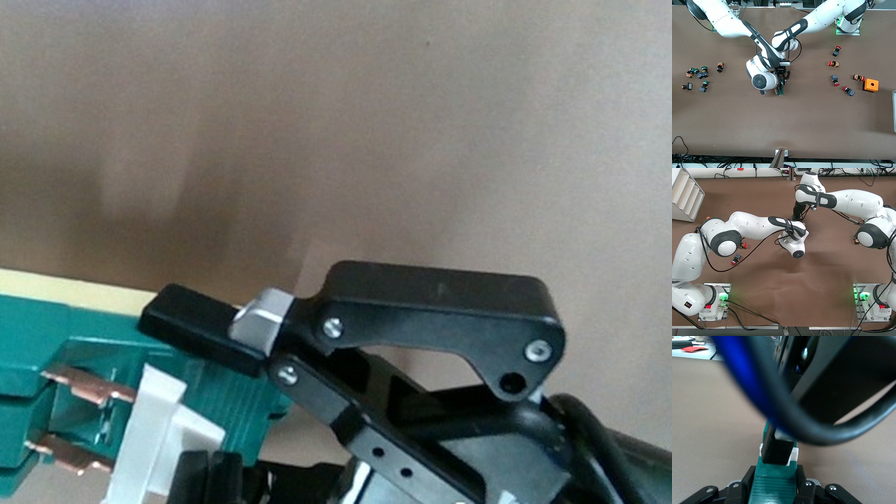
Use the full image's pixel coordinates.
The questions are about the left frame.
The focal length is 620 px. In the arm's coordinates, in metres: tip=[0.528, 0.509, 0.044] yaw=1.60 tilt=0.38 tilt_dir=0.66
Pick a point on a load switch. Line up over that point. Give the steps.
Load switch: at (45, 378)
Going straight down, the gripper lands at: (188, 399)
Error right in the picture: about -0.038 m
Error up in the picture: about 0.041 m
Picture right, in the arm's axes = (cos(yaw), sin(yaw)) = (cos(1.60), sin(1.60)) = (-0.029, 1.000)
Picture up, in the arm's axes = (-sin(yaw), cos(yaw)) = (-1.000, -0.029)
Move = error right * picture right + error up * picture up = -0.038 * (-0.029, 1.000) + 0.041 * (-1.000, -0.029) = (-0.040, -0.039) m
Goal = tip + move = (0.528, 0.509) + (-0.040, -0.039) = (0.488, 0.470) m
Distance to move = sqrt((-0.040)^2 + (-0.039)^2) = 0.056 m
Lined up before moving (within 0.02 m)? 0.056 >= 0.02, so no
